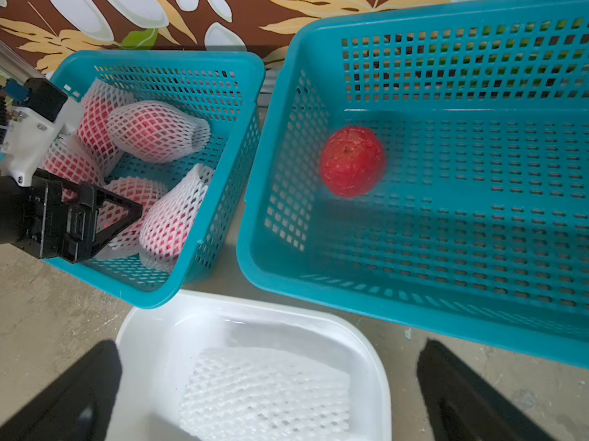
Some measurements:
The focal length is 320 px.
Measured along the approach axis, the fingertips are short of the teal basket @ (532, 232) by 172 mm.
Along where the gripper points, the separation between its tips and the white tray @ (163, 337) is 172 mm.
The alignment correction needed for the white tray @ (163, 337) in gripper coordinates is 113 mm left and 208 mm down.
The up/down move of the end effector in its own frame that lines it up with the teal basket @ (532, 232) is 77 mm down.
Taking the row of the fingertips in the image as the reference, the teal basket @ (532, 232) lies above it.
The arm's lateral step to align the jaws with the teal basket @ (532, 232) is 235 mm right.
